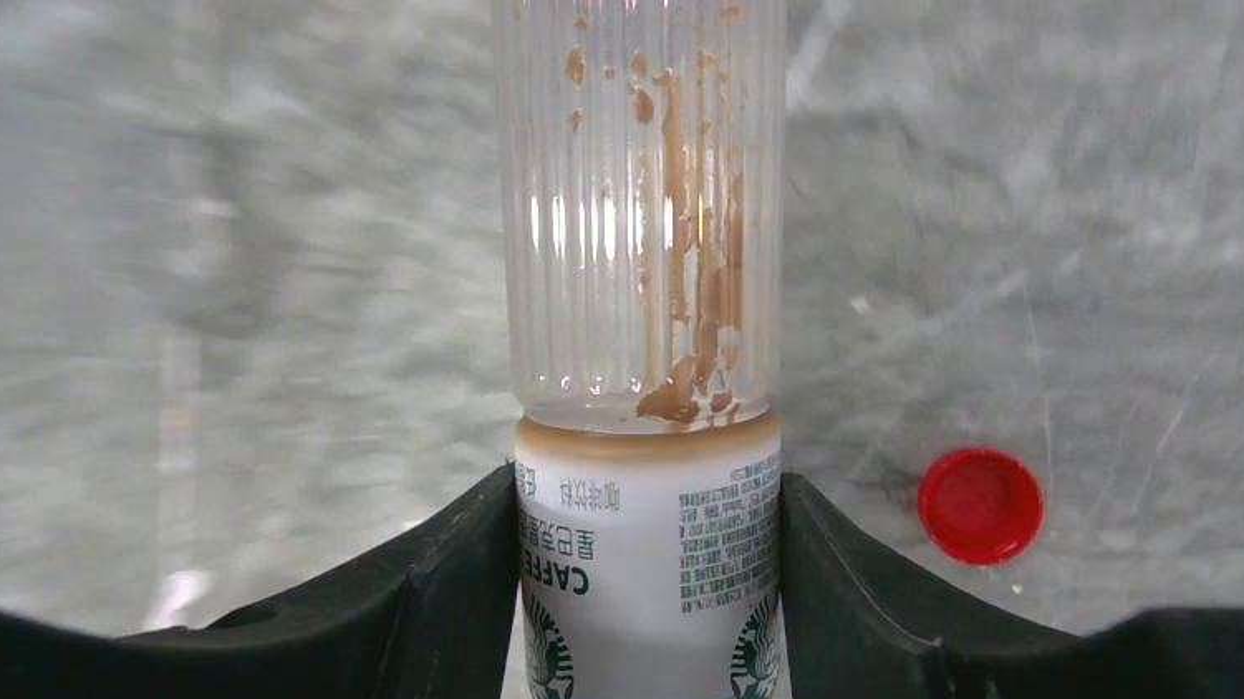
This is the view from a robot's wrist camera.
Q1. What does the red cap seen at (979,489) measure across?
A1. 34 mm

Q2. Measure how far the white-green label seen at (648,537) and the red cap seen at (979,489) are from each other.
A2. 126 mm

